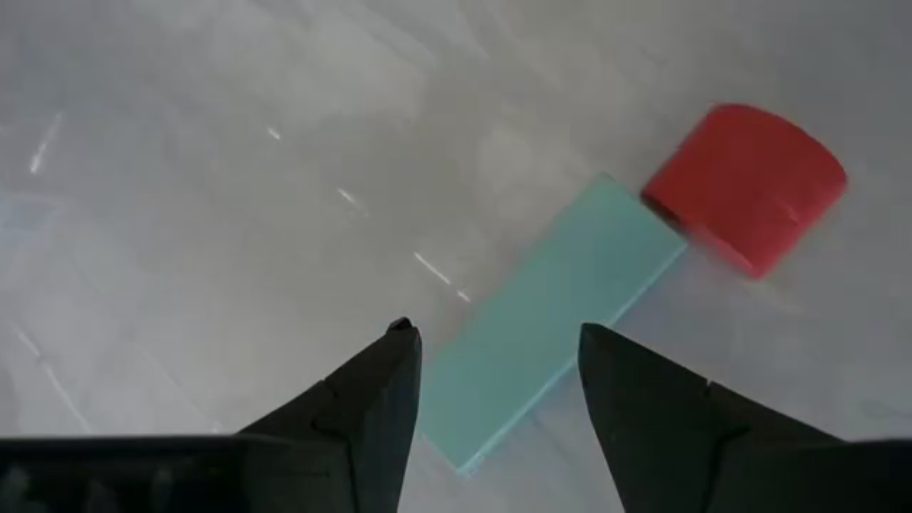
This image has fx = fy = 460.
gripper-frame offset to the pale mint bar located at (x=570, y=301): Right: 20 mm / up: 3 mm / forward: 16 mm.
